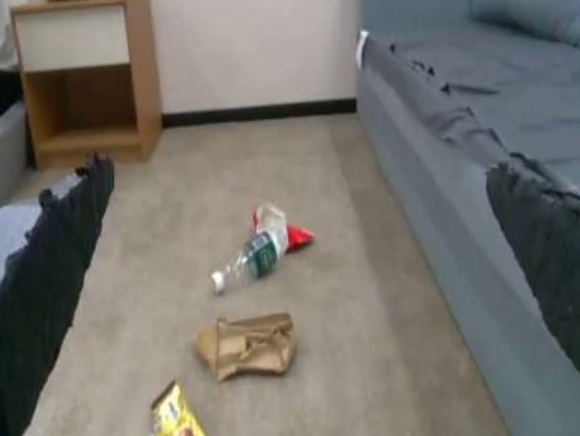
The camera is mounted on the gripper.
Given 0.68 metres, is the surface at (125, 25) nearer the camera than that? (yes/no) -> No.
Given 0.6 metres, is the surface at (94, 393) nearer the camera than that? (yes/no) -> No.
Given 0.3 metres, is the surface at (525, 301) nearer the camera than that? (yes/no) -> No.
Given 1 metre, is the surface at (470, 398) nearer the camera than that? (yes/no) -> Yes.
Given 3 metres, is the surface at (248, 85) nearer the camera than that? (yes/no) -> Yes.
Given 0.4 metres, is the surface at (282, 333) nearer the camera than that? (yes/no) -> No.
